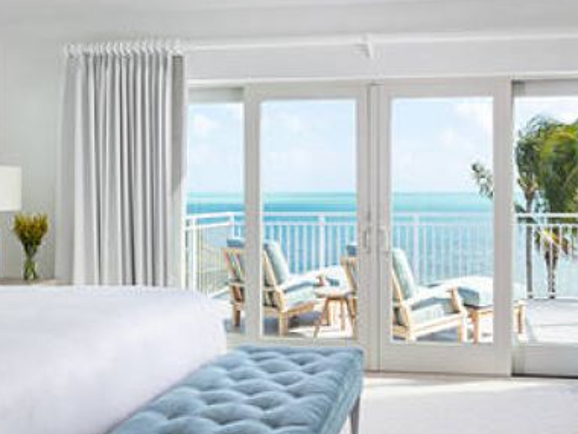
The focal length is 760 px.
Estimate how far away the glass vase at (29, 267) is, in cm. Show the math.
Opposite edges: (27, 252), (31, 282)
Real span ≈ 18.8 cm
Apparent span = √((31 - 27)² + (282 - 252)²) = 30 px
Depth = focal length · real span / apparent span = 760 · 18.8 / 30 = 476.3 cm
